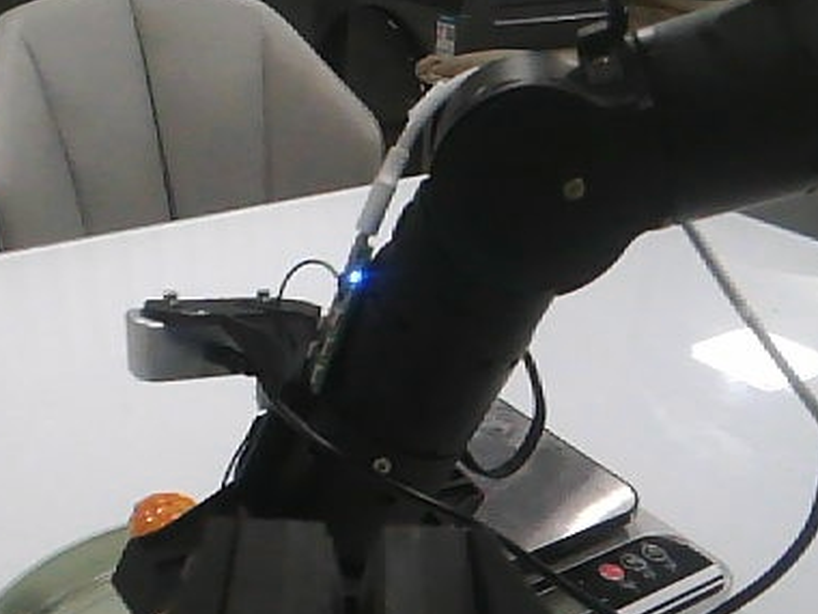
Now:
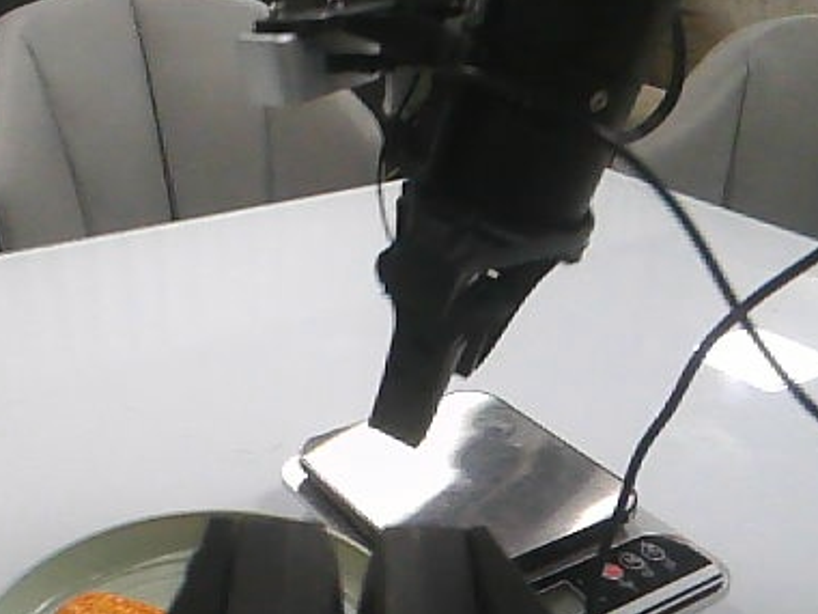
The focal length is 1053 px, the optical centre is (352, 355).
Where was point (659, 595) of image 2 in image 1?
[662, 596]
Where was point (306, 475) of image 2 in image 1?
hidden
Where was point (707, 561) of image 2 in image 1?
[708, 561]
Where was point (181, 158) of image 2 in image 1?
[180, 157]
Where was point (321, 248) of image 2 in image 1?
[321, 248]
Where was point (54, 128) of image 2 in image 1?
[53, 127]
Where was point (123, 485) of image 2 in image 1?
[123, 485]
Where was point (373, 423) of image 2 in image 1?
moved
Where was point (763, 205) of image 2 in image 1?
[762, 205]
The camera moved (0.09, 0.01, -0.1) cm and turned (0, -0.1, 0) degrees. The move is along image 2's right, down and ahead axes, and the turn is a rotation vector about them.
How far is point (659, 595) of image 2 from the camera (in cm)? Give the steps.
Same point in image 1: (662, 596)
Lens distortion: small
Without the rotation = (662, 596) rotated by (0, 0.1, 0) degrees = (664, 596)
Disparity in x = 664 - 659 = 5 px, too small to triangulate
Depth ≈ 49.0 cm
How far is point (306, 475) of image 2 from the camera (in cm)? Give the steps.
Same point in image 1: hidden, so can't triangulate
Depth ≈ 55.5 cm
